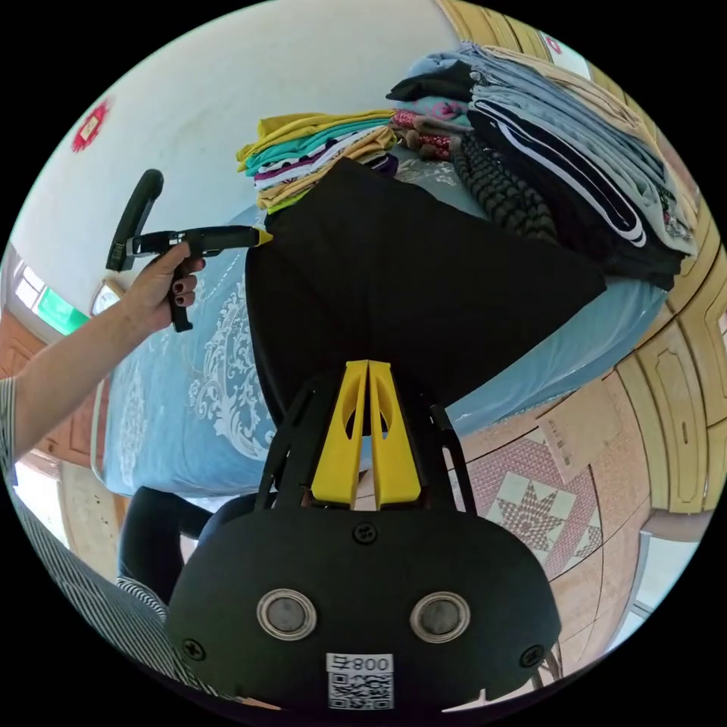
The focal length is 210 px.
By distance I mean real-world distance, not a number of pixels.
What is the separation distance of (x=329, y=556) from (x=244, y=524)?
25 mm

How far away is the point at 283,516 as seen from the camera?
0.047 m

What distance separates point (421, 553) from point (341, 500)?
1.14 inches

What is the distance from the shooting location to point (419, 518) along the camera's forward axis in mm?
47

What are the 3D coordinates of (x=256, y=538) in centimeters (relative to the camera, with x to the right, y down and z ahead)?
(-2.8, 4.3, 4.1)

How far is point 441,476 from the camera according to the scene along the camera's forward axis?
64 millimetres

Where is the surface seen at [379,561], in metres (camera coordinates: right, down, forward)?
(0.004, 0.044, 0.038)

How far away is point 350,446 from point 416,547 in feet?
0.135

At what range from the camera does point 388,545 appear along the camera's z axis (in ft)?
0.136

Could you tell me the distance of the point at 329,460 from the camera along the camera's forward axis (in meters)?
0.070

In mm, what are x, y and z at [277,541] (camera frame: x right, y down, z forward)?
(-22, 43, 41)

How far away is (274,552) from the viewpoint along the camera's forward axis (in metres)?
0.039

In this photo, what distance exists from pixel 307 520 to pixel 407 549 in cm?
2.7

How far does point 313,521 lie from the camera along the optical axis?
47 mm

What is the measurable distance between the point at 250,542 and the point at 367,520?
1.25 inches

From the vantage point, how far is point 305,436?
0.252 feet

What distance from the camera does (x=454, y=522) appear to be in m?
0.046
